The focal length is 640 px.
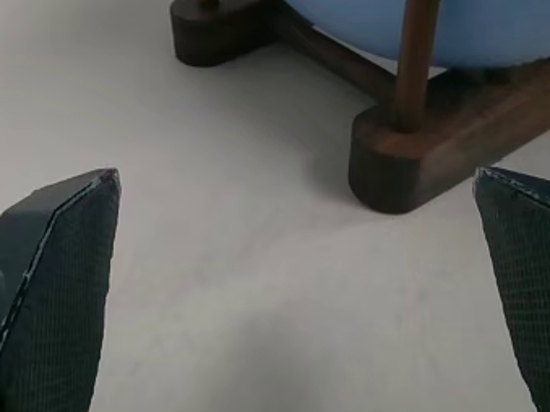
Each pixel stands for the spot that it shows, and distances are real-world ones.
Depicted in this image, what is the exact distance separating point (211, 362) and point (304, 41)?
0.123m

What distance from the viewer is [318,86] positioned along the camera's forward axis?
21.7 centimetres

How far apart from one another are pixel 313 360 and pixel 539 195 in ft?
0.223

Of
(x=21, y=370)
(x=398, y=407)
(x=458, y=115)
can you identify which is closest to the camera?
(x=21, y=370)

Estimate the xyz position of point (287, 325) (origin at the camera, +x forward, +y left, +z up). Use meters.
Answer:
(0.147, -0.003, -0.026)

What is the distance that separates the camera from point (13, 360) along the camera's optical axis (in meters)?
0.063

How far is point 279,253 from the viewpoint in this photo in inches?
6.41

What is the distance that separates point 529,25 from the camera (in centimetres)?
15.2

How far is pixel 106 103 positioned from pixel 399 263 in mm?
112

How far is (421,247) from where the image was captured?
0.540ft

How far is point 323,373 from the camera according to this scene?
0.138 m

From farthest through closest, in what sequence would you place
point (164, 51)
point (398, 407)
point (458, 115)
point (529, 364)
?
point (164, 51), point (458, 115), point (398, 407), point (529, 364)

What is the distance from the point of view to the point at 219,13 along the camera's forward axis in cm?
22.0

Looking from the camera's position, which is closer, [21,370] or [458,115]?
[21,370]

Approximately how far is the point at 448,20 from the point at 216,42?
9.3cm

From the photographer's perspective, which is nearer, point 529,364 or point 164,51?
point 529,364

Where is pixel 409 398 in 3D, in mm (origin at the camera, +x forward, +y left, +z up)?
(133, -26, -38)

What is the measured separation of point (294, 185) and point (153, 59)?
0.283ft

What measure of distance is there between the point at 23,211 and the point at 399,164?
106 mm

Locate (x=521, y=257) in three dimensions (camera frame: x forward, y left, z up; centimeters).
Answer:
(9.3, -3.4, -0.7)

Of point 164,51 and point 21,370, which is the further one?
point 164,51

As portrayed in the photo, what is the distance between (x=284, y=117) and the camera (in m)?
0.204

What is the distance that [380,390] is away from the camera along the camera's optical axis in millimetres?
135
